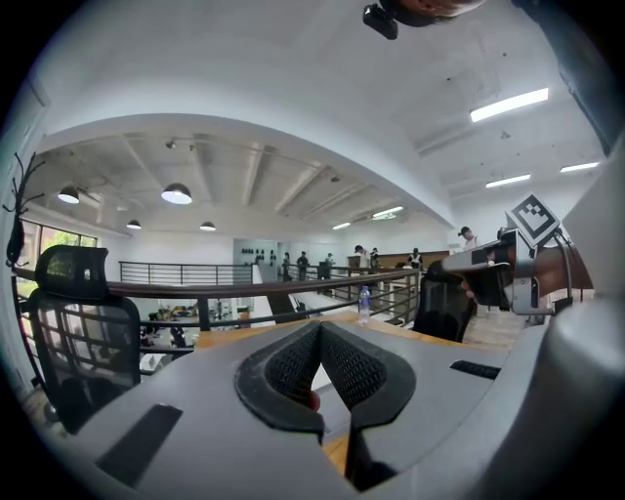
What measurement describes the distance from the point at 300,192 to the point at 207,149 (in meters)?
3.059

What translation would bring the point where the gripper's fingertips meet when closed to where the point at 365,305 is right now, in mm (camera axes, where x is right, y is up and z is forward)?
(300, -301, 734)

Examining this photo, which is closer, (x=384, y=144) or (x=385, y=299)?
(x=384, y=144)

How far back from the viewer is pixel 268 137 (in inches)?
40.83

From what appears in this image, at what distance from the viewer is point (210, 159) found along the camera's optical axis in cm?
304.4

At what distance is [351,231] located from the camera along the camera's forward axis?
6.257 m

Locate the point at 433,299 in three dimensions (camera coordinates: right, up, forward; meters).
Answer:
(0.944, -0.416, 0.962)

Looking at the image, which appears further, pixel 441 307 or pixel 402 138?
pixel 402 138

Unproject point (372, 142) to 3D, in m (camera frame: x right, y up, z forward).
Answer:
(0.781, 1.453, 1.690)

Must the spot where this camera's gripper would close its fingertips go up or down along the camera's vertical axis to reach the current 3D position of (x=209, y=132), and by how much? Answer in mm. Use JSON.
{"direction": "up", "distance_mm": 991}

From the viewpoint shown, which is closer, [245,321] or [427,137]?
[245,321]

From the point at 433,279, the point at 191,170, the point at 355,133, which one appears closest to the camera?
the point at 433,279

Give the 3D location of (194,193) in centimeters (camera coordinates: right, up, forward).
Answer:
(-422.0, 188.6, 412.2)

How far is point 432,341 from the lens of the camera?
0.520 metres

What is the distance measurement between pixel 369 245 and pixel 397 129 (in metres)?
4.221

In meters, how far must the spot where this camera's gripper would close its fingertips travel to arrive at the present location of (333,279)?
1.090

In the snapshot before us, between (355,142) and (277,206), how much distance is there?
4856 millimetres

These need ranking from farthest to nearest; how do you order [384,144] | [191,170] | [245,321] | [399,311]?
[191,170] → [399,311] → [384,144] → [245,321]

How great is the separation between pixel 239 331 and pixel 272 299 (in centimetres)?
368.9

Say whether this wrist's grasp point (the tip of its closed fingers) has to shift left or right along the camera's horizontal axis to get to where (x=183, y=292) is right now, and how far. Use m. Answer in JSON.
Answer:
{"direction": "left", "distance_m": 0.759}

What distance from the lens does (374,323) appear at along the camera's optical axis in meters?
0.821

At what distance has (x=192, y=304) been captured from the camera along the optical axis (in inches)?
142.72

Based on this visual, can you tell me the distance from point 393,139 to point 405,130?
25.85 inches

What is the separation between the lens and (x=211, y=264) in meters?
4.978

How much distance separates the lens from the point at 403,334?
63.7 cm

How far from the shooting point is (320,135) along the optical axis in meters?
1.212

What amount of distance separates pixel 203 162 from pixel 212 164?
0.899 feet
